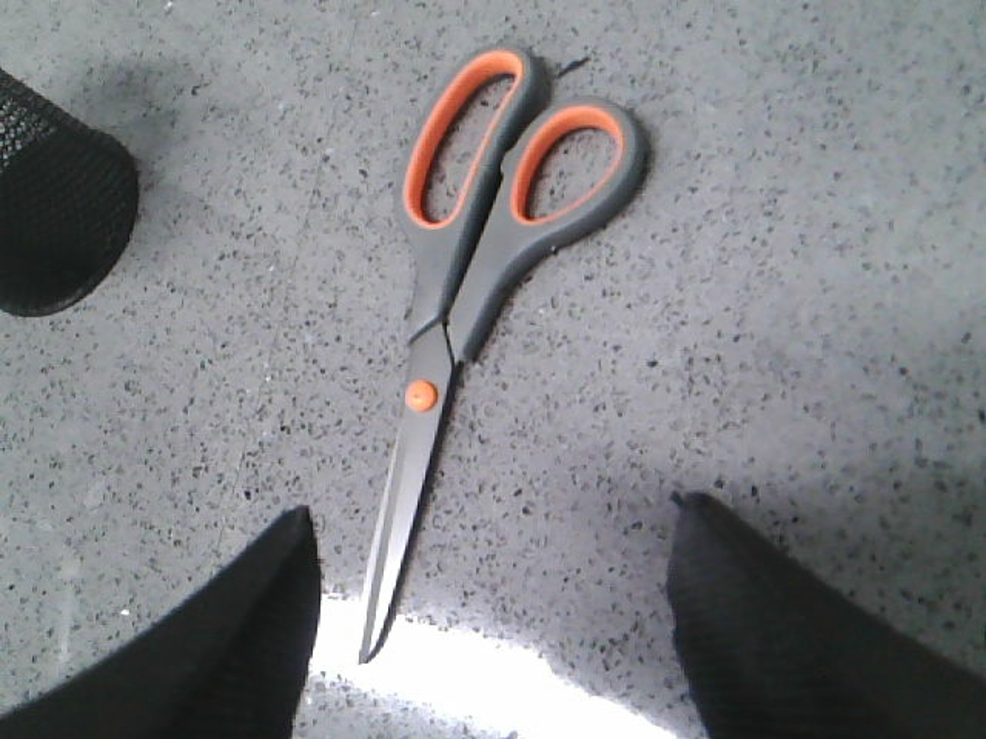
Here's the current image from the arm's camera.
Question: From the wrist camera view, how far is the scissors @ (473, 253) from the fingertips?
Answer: 14 centimetres.

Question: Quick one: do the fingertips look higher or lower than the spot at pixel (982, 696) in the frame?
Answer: Higher.

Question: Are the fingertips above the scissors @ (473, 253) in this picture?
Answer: No.

